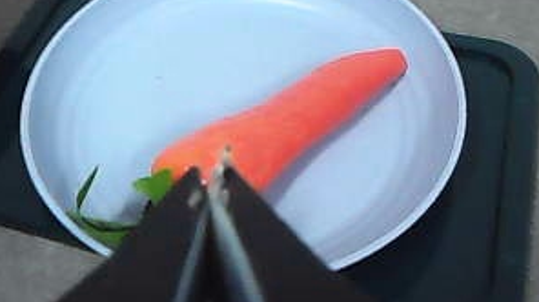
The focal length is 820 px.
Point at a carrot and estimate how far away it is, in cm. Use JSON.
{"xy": [284, 120], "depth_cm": 34.5}
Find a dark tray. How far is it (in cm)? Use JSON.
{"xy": [487, 199], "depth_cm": 35.1}
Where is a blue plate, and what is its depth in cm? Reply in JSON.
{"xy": [142, 53], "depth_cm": 41.2}
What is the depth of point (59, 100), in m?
0.384
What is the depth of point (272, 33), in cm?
41.9
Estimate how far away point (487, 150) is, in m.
0.370
